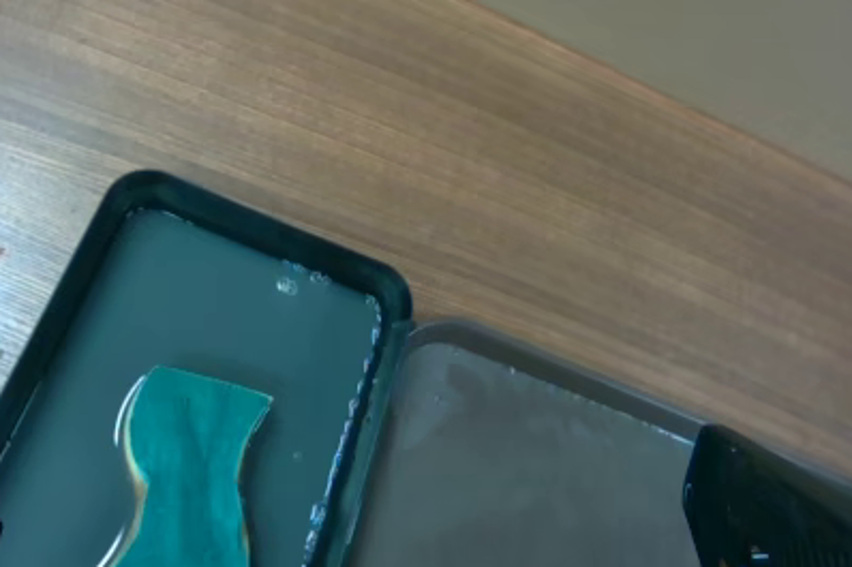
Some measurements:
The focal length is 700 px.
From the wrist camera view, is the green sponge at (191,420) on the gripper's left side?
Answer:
yes
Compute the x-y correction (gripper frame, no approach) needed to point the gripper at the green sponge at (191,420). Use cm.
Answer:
left by 7.8 centimetres, then down by 18.2 centimetres
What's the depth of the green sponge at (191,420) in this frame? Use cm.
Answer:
about 36.3 centimetres
